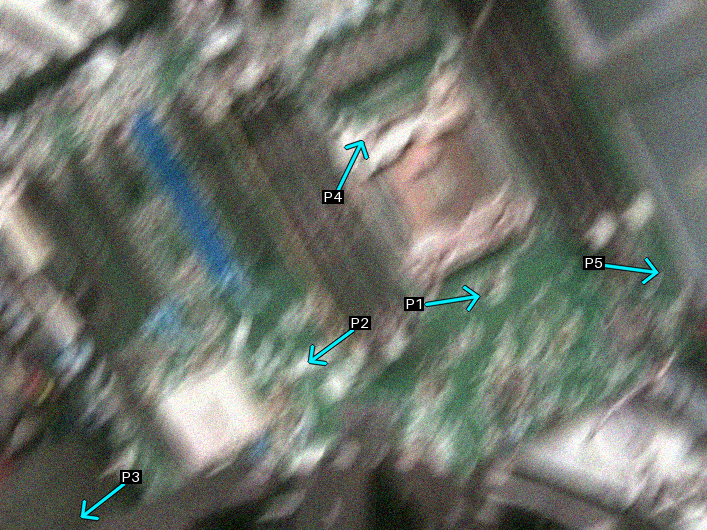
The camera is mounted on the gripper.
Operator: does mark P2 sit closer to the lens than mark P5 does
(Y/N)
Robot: N.
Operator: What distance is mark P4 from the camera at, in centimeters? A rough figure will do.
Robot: 26
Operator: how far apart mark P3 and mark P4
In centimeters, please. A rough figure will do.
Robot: 21
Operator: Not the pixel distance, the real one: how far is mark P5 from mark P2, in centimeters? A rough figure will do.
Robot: 17
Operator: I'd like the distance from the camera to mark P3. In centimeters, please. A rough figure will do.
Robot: 22
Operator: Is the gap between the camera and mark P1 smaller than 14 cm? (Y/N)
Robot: N.
